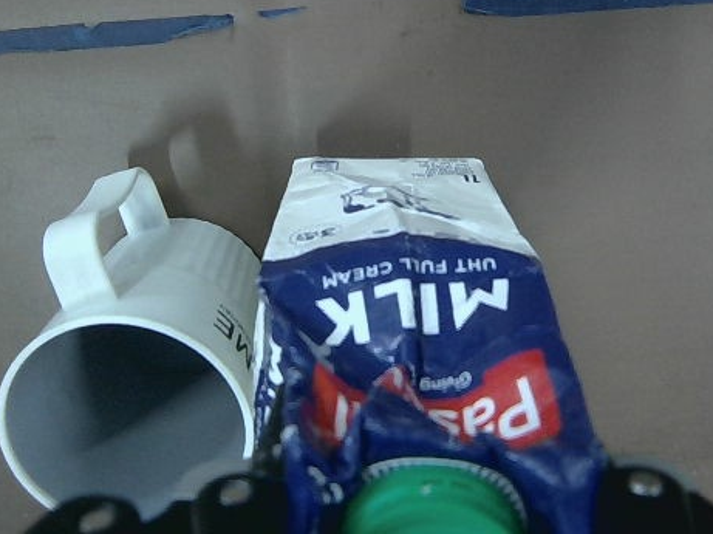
How close are the fingertips to the green cap, distance-wise? Round it. -> About 4 cm from the green cap.
How close are the fingertips to the cup, distance-wise? Round it. -> About 18 cm from the cup.
